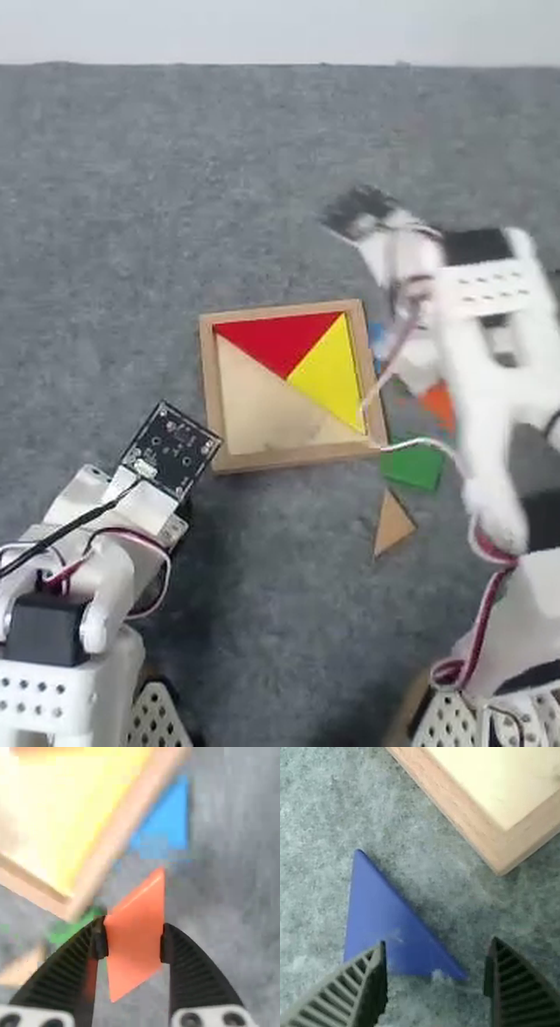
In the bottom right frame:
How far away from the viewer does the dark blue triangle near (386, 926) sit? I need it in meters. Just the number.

0.141

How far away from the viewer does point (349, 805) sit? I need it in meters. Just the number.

0.162

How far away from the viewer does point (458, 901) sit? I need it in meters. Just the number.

0.146

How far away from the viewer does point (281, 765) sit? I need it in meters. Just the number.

0.173

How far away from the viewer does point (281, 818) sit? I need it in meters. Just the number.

0.169

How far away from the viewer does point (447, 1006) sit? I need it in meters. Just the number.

0.140

